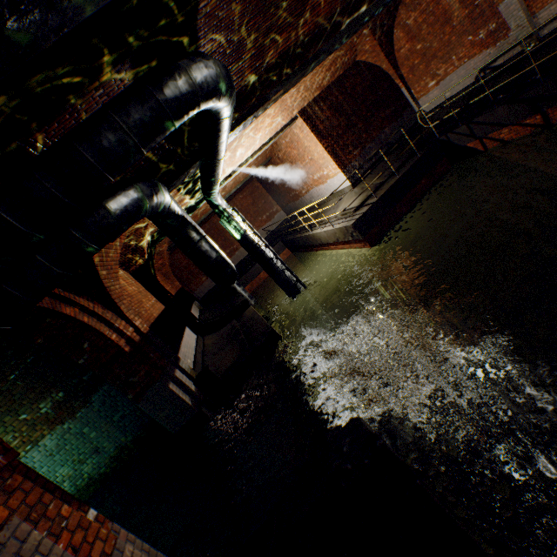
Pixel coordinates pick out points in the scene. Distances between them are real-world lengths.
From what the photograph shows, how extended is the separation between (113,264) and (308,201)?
42.3 ft

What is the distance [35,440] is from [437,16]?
17294 millimetres

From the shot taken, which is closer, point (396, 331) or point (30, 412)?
point (30, 412)

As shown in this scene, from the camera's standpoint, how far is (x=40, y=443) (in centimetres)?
589

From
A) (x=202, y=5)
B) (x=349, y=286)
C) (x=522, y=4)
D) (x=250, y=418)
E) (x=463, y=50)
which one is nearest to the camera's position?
(x=202, y=5)

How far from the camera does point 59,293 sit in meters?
4.86

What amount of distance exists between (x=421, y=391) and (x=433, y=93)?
12215mm

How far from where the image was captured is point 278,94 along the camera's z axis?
21.8 feet

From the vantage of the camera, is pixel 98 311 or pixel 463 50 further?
pixel 463 50

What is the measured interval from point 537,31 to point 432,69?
346 centimetres

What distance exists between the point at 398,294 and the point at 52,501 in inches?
463

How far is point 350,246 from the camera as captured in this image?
1180cm

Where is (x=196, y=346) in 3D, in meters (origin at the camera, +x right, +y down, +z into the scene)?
(-2.77, 2.30, 9.37)

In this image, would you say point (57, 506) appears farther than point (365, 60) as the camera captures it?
No

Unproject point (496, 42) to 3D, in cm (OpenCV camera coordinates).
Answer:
(731, -792, 934)

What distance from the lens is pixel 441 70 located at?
11.2 m

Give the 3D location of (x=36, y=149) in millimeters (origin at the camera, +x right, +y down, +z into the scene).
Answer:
(-2642, -1409, 3035)

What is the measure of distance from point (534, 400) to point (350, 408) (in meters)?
6.50

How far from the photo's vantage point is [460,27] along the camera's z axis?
32.0 ft

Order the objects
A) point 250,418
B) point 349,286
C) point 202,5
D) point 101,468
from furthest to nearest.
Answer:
point 349,286 → point 101,468 → point 250,418 → point 202,5

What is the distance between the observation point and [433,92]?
12023 mm

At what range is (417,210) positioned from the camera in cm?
1013

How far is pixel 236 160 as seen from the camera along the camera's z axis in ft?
35.4
